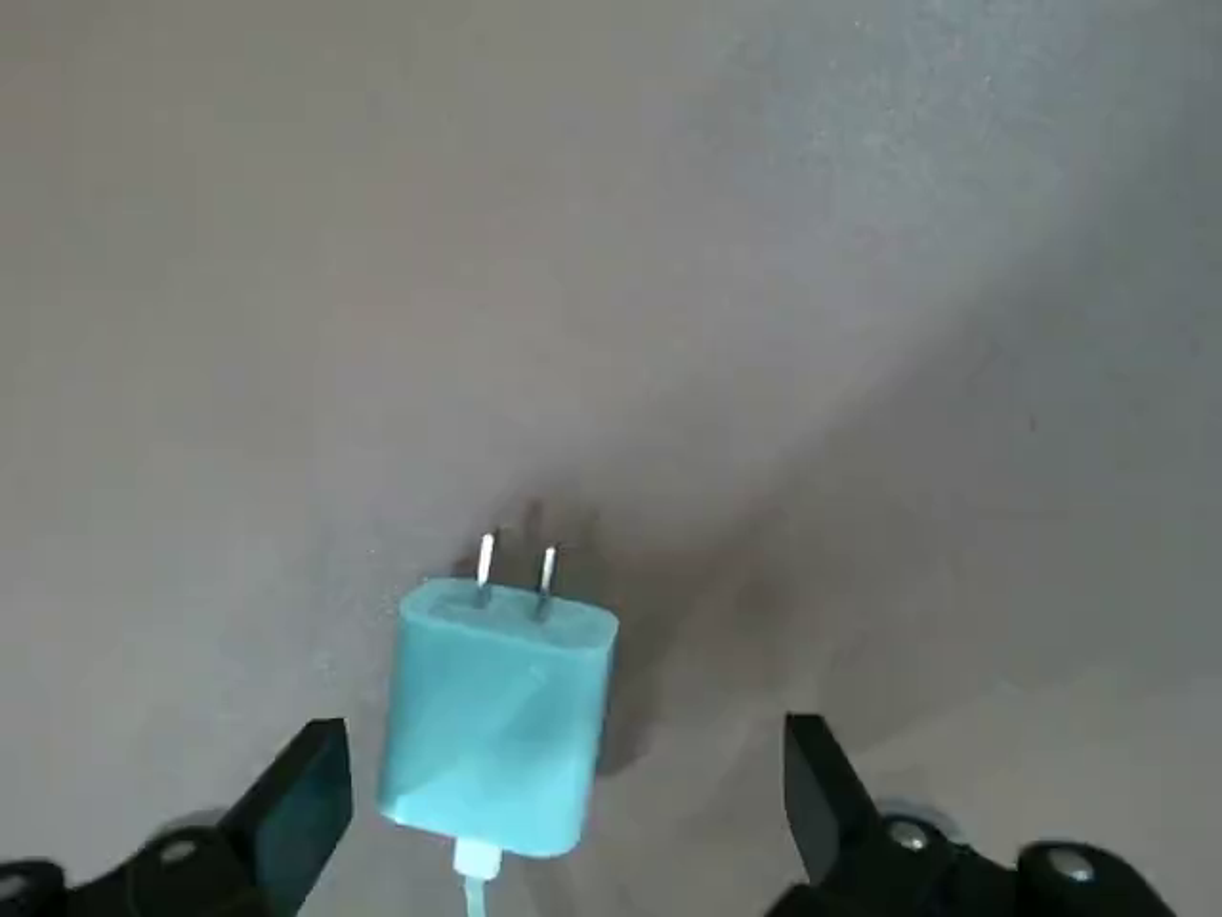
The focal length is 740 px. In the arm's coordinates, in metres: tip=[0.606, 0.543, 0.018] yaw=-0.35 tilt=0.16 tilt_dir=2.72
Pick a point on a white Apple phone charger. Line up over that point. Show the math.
White Apple phone charger: at (501, 717)
Going straight down, the gripper lands at: (573, 720)
Gap right in the picture: about -0.008 m
Gap up in the picture: about 0.009 m
Picture right, in the arm's axes = (cos(yaw), sin(yaw)) = (cos(-0.35), sin(-0.35)) = (0.939, -0.343)
Picture up, in the arm's axes = (-sin(yaw), cos(yaw)) = (0.343, 0.939)
Move = gap right * picture right + gap up * picture up = -0.008 * (0.939, -0.343) + 0.009 * (0.343, 0.939) = (-0.004, 0.011) m
Goal = tip + move = (0.606, 0.543) + (-0.004, 0.011) = (0.602, 0.554) m
Length of the move = sqrt((-0.004)^2 + 0.011^2) = 0.012 m
Already lined up (within 0.02 m)? 0.012 < 0.02, so yes
